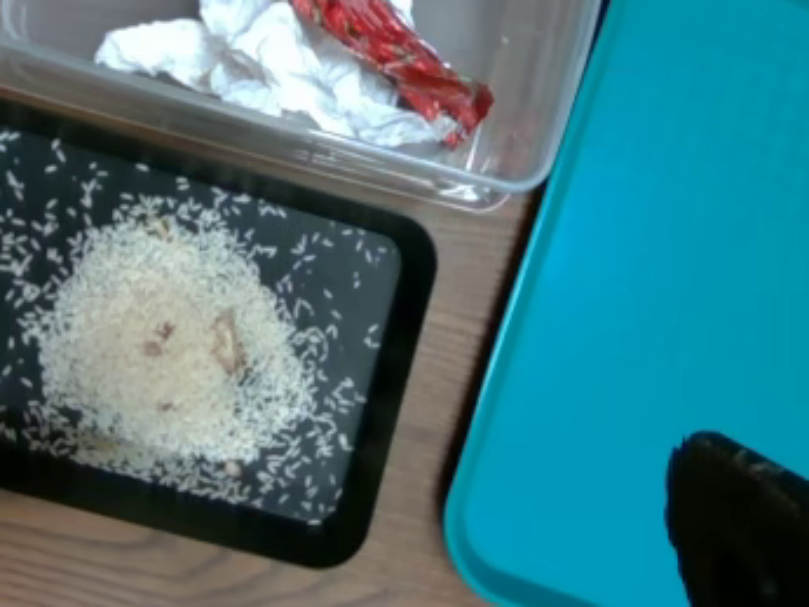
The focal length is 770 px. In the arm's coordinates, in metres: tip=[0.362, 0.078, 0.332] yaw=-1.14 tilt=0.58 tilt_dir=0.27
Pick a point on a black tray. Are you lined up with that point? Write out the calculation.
Black tray: at (263, 530)
Going straight down, the gripper lands at: (241, 318)
Offset right in the picture ≈ 0.015 m
Offset up in the picture ≈ -0.116 m
Picture right, in the arm's axes = (cos(yaw), sin(yaw)) = (cos(-1.14), sin(-1.14)) = (0.418, -0.909)
Picture up, in the arm's axes = (-sin(yaw), cos(yaw)) = (0.909, 0.418)
Move = offset right * picture right + offset up * picture up = 0.015 * (0.418, -0.909) + (-0.116) * (0.909, 0.418) = (-0.099, -0.062) m
Goal = tip + move = (0.362, 0.078) + (-0.099, -0.062) = (0.263, 0.016) m
Distance to move = sqrt((-0.099)^2 + (-0.062)^2) = 0.117 m
Lined up (within 0.02 m)? 0.117 >= 0.02, so no
